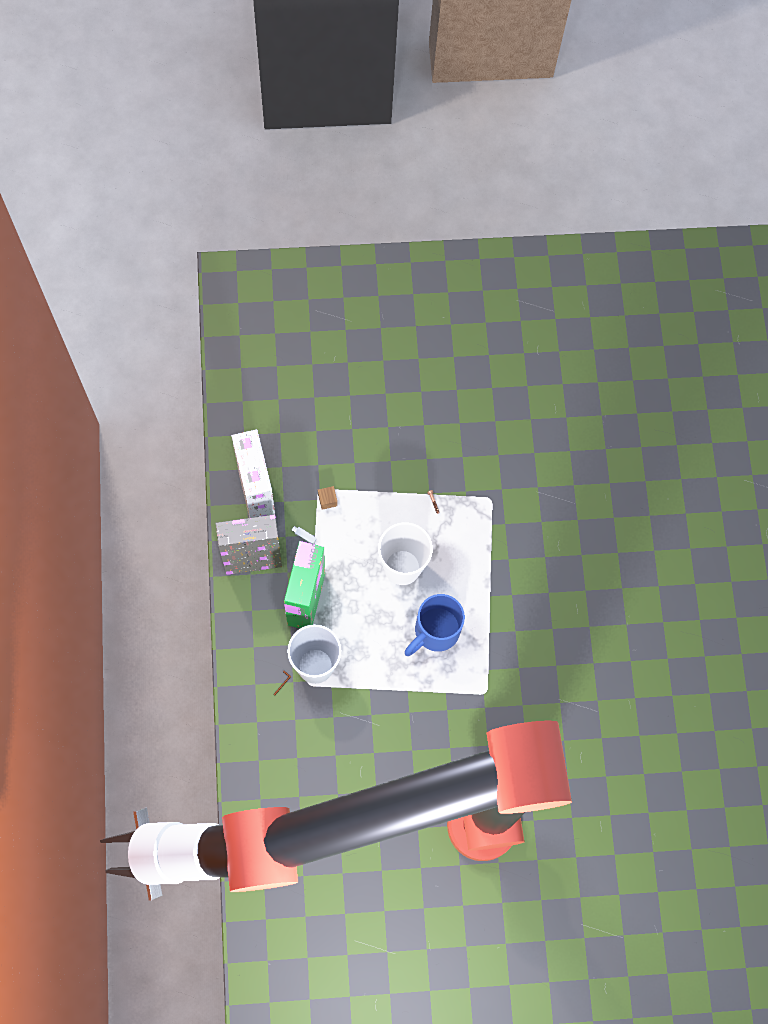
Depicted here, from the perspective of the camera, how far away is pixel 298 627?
2.306 metres

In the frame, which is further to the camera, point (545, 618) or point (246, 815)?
point (545, 618)

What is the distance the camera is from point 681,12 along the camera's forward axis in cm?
357.9

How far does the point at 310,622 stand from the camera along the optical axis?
2254 millimetres

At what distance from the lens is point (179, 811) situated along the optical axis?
300.6 centimetres

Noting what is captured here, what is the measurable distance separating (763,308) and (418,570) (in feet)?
2.468

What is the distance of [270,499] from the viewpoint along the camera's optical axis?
2.216m

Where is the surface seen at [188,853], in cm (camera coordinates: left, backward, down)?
(22.7, -177.0, 39.6)

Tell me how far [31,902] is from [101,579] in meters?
1.017

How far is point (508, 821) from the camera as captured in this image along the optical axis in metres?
1.876

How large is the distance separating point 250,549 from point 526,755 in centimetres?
75.2

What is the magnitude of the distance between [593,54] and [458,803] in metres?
2.394

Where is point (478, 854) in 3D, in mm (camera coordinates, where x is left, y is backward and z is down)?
(-135, -2188, 491)

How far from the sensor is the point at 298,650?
2.254 metres

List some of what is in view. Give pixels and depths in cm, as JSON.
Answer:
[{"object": "mug", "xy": [437, 624], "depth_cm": 231.4}]

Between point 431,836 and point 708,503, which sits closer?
point 431,836

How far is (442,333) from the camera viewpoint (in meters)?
2.462

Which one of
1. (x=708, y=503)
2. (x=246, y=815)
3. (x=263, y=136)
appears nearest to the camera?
(x=246, y=815)
